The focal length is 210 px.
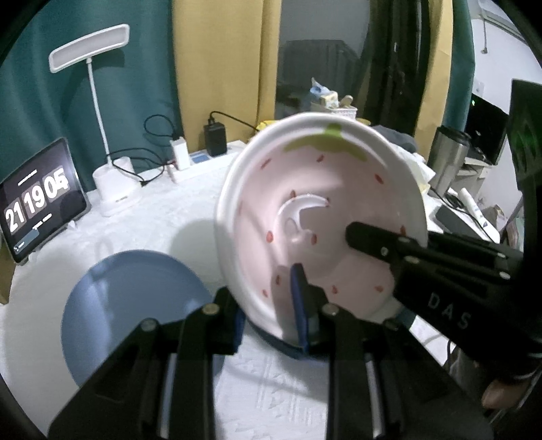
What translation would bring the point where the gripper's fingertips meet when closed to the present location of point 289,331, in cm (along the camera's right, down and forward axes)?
(1.0, 2.0, -4.1)

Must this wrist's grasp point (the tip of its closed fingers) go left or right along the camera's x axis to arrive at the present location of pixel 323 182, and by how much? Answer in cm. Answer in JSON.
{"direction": "right", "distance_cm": 3.7}

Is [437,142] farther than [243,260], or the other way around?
[437,142]

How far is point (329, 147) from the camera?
117mm

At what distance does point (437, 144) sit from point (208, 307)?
0.490 metres

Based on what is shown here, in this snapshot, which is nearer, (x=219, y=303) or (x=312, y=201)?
(x=219, y=303)

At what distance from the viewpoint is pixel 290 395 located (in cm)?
14.4

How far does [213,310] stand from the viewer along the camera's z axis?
77mm

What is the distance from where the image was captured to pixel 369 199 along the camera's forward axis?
133 millimetres

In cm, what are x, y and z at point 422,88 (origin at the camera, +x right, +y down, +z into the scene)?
(75.1, -64.2, 66.2)

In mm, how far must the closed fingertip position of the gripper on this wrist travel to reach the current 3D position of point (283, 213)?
41

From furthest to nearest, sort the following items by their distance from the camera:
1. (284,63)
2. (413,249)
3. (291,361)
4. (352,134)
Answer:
(284,63), (291,361), (352,134), (413,249)

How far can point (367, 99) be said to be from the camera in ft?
3.161

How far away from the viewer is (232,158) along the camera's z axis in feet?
1.442

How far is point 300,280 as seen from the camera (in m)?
0.100

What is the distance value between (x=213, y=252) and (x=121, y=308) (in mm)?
147

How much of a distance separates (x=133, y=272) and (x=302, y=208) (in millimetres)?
213

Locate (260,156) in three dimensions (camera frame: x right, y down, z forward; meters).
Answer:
(-0.004, -0.031, 0.100)

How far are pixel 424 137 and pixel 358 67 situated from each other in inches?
23.25

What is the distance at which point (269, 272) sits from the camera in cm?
12.3

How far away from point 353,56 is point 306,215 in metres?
1.273

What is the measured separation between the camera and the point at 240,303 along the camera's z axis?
8.4 cm

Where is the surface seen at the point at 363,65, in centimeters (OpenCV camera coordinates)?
(56.6, -92.7, 90.5)

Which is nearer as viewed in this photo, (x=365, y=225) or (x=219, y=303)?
(x=219, y=303)

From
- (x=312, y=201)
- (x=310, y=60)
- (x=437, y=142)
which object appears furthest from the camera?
(x=310, y=60)

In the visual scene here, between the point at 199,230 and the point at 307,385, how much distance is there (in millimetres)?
252

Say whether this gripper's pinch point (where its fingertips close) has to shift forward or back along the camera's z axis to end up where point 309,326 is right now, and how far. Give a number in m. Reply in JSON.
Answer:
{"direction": "back", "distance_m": 0.058}
